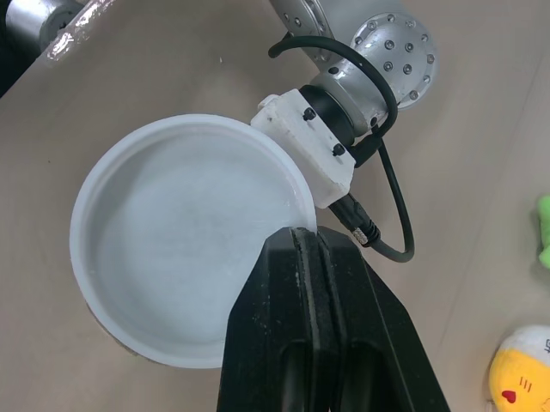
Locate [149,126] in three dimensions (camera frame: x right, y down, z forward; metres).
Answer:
(-0.034, -0.021, 0.090)

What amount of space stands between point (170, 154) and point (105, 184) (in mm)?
19

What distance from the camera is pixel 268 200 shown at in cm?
10.5

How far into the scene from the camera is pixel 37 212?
204mm

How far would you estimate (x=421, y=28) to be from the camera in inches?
7.69

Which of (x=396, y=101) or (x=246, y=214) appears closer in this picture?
(x=246, y=214)

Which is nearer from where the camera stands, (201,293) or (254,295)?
(254,295)

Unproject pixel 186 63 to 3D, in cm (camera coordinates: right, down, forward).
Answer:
(-6.7, -10.6, 24.9)

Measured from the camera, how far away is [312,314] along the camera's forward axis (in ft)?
0.20

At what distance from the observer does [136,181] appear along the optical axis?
96mm

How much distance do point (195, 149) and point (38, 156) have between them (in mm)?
167

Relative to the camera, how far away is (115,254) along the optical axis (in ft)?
0.32

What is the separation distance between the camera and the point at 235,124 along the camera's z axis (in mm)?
96

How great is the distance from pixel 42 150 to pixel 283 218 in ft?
0.61

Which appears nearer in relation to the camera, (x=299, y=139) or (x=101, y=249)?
(x=101, y=249)

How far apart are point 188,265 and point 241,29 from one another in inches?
9.00

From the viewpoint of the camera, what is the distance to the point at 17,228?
199 millimetres

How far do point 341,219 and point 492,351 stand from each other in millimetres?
263

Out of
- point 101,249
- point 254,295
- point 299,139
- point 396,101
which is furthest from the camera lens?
point 396,101

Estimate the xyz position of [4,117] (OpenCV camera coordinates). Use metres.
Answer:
(-0.168, -0.055, 0.205)

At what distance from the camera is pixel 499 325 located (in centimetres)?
32.1

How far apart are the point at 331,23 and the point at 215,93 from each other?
3.99 inches

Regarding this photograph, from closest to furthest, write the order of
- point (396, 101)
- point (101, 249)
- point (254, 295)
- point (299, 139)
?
point (254, 295) → point (101, 249) → point (299, 139) → point (396, 101)
